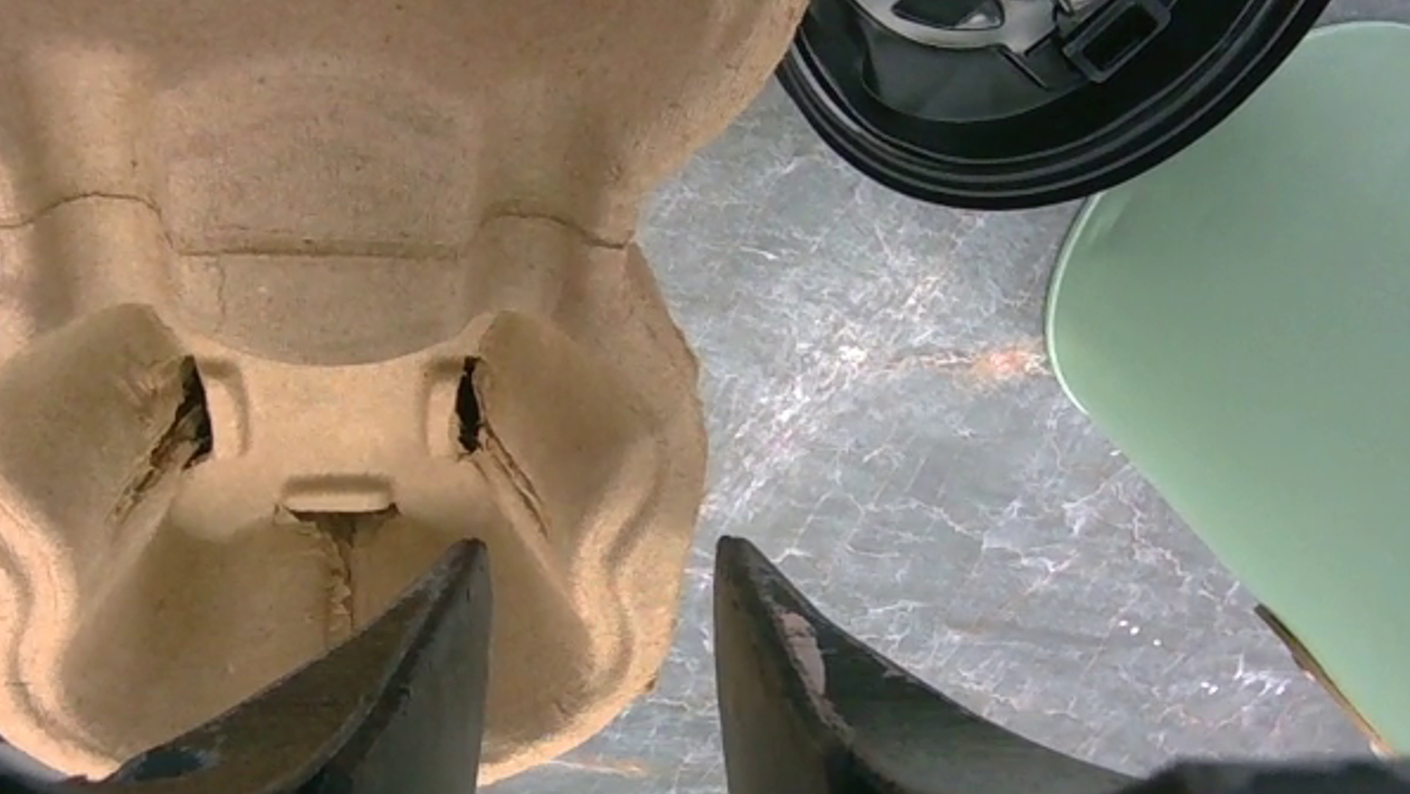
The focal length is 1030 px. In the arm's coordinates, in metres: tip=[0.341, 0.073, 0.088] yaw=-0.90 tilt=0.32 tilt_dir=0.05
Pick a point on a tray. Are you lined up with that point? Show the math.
Tray: pixel (302, 216)
Where the gripper would land: (597, 560)
Offset right in the image ≈ -0.032 m
Offset up in the image ≈ 0.056 m
Image right, in the arm's axes = (cos(yaw), sin(yaw)) = (cos(-0.90), sin(-0.90)) = (0.622, -0.783)
Image up, in the arm's axes = (-sin(yaw), cos(yaw)) = (0.783, 0.622)
Move = offset right * image right + offset up * image up = -0.032 * (0.622, -0.783) + 0.056 * (0.783, 0.622) = (0.024, 0.060) m
Goal = tip + move = (0.341, 0.073) + (0.024, 0.060) = (0.365, 0.133) m
Distance to move = sqrt(0.024^2 + 0.060^2) = 0.065 m
Lined up (within 0.02 m)? 0.065 >= 0.02, so no
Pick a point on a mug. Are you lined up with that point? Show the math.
Mug: pixel (1368, 406)
Where the gripper would land: (597, 560)
Offset right in the image ≈ 0.125 m
Offset up in the image ≈ 0.009 m
Image right, in the arm's axes = (cos(yaw), sin(yaw)) = (cos(-0.90), sin(-0.90)) = (0.622, -0.783)
Image up, in the arm's axes = (-sin(yaw), cos(yaw)) = (0.783, 0.622)
Move = offset right * image right + offset up * image up = 0.125 * (0.622, -0.783) + 0.009 * (0.783, 0.622) = (0.085, -0.092) m
Goal = tip + move = (0.341, 0.073) + (0.085, -0.092) = (0.426, -0.019) m
Distance to move = sqrt(0.085^2 + (-0.092)^2) = 0.125 m
Lined up (within 0.02 m)? 0.125 >= 0.02, so no
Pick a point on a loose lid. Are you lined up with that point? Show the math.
Loose lid: pixel (1084, 3)
Where the gripper would land: (597, 560)
Offset right in the image ≈ 0.090 m
Offset up in the image ≈ 0.062 m
Image right, in the arm's axes = (cos(yaw), sin(yaw)) = (cos(-0.90), sin(-0.90)) = (0.622, -0.783)
Image up, in the arm's axes = (-sin(yaw), cos(yaw)) = (0.783, 0.622)
Move = offset right * image right + offset up * image up = 0.090 * (0.622, -0.783) + 0.062 * (0.783, 0.622) = (0.105, -0.032) m
Goal = tip + move = (0.341, 0.073) + (0.105, -0.032) = (0.446, 0.041) m
Distance to move = sqrt(0.105^2 + (-0.032)^2) = 0.110 m
Lined up (within 0.02 m)? 0.110 >= 0.02, so no
